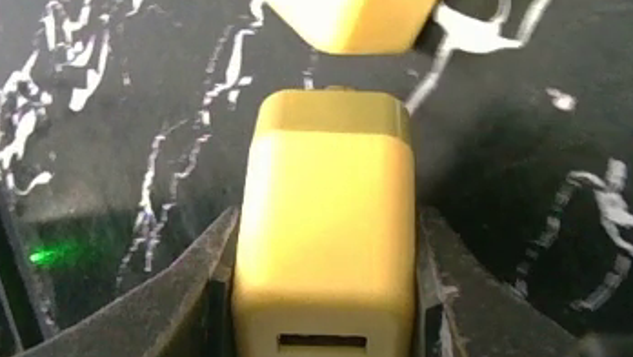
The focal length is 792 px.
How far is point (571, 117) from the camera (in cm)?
13.1
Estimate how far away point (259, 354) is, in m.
0.118
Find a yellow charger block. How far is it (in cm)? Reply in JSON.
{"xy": [324, 259], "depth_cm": 11.5}
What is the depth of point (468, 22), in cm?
14.6
